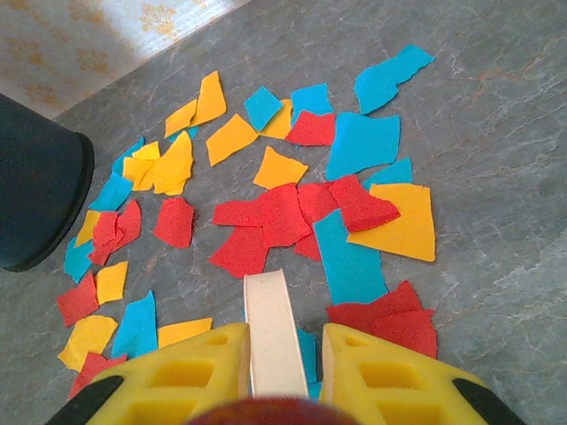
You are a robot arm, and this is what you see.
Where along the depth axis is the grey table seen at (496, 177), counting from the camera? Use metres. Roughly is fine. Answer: 0.24 metres from the camera.
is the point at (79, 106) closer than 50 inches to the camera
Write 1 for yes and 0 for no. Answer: 1
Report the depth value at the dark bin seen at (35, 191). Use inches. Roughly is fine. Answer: The dark bin seen at (35, 191) sits about 17 inches away.
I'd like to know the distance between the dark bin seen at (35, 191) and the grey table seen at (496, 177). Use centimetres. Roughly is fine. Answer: I get 50 centimetres.
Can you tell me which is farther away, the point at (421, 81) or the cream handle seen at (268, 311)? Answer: I think the point at (421, 81).
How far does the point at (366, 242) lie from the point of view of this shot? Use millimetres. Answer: Roughly 267 millimetres from the viewpoint.
